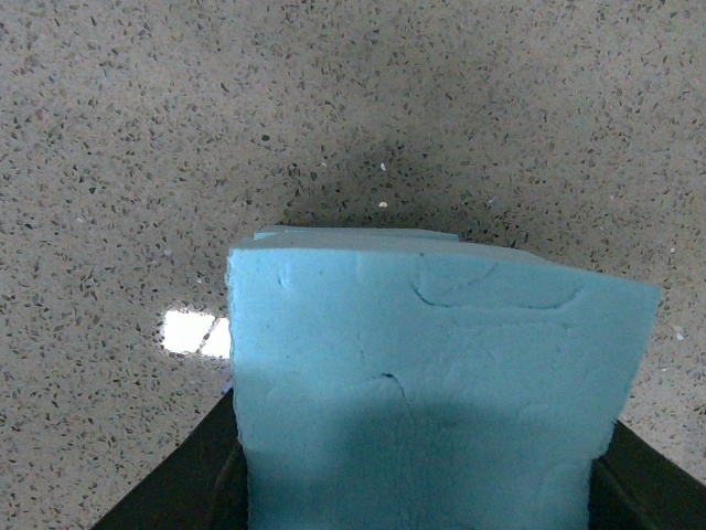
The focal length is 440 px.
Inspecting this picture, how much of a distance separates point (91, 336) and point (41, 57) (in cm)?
10.7

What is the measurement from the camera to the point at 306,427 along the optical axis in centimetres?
6.6

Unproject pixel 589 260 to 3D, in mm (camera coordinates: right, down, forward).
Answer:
(104, -5, 193)

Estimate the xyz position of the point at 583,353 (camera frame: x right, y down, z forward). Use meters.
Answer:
(0.034, 0.012, 0.064)

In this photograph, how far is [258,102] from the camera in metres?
0.173

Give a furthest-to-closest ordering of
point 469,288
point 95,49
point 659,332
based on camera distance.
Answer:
point 659,332 > point 95,49 > point 469,288

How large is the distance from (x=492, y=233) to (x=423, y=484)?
0.139 metres

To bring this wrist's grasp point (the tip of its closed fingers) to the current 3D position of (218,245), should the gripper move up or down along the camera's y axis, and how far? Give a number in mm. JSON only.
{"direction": "up", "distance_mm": 29}

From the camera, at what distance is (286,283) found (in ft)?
0.205

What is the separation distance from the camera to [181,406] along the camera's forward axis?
0.181m

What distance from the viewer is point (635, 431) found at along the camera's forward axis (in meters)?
0.202

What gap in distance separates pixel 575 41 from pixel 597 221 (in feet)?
0.251

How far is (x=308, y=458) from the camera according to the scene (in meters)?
0.066

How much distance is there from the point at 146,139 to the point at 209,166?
26 millimetres

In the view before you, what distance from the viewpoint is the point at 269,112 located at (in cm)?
17.4

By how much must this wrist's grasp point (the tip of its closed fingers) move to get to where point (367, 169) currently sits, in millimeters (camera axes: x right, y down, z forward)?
(-4, -60, 77)

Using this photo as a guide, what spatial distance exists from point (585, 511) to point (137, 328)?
0.540ft

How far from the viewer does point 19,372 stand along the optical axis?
0.568ft

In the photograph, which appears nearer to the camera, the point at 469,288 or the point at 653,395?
the point at 469,288

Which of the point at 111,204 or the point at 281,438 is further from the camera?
the point at 111,204

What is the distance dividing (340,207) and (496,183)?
0.219ft

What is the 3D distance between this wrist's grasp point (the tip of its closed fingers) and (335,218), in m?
0.089

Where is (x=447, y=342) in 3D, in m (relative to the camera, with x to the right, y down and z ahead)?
(0.014, 0.010, 0.063)

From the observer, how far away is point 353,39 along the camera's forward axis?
6.89 inches

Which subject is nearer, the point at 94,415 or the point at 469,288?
the point at 469,288

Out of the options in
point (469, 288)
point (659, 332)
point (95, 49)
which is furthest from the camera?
point (659, 332)

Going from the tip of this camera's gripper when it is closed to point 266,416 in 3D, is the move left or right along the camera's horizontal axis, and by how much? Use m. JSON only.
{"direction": "left", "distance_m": 0.023}
